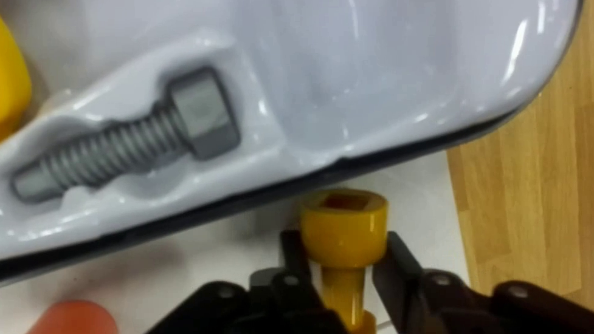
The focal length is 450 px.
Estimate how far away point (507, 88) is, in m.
0.103
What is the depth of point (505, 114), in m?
0.116
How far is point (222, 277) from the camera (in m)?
0.170
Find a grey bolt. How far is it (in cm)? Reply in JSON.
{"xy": [132, 139], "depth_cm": 10.1}
